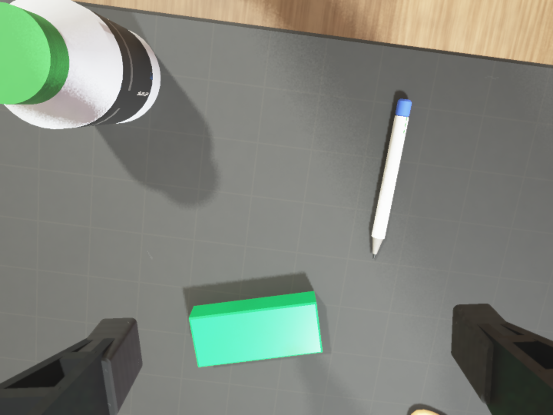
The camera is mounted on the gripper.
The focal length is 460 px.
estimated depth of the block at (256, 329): 24.7 cm.
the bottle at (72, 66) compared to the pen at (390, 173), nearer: The bottle.
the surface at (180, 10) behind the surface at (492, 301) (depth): 59.7 cm.
